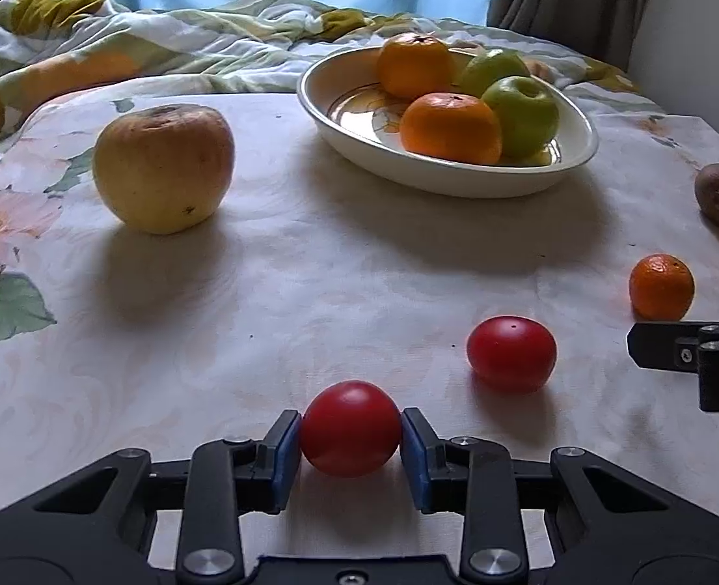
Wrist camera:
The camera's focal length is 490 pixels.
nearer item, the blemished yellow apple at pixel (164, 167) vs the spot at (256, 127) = The blemished yellow apple at pixel (164, 167)
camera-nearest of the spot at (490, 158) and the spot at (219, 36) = The spot at (490, 158)
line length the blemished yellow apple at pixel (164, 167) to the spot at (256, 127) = 13.2 centimeters
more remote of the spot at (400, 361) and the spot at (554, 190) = The spot at (554, 190)
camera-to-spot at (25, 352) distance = 17.8 centimeters
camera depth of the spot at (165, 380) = 17.6 centimeters
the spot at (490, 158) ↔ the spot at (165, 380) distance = 19.5 centimeters
